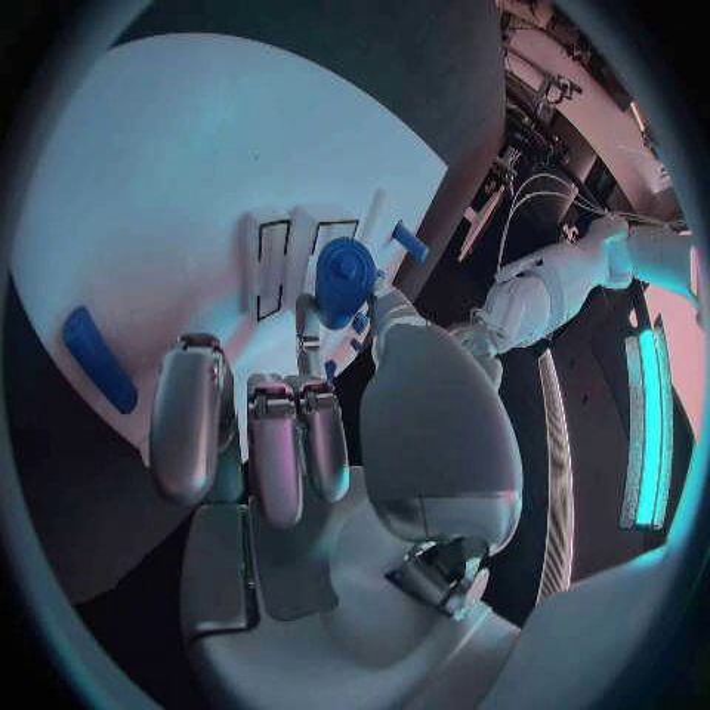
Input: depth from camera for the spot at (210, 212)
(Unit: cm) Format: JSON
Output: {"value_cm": 6.7}
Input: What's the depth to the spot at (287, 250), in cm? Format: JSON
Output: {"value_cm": 10.4}
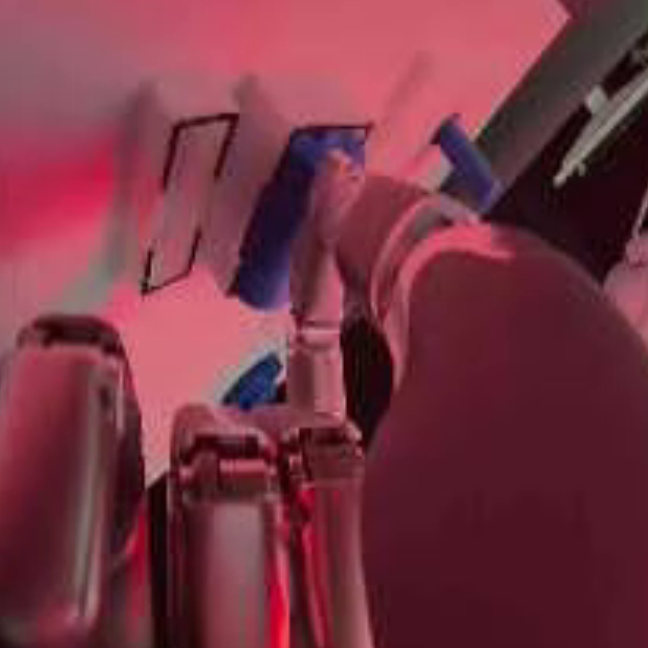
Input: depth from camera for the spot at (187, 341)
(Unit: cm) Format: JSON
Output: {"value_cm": 20.8}
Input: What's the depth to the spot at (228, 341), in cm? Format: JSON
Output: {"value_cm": 25.1}
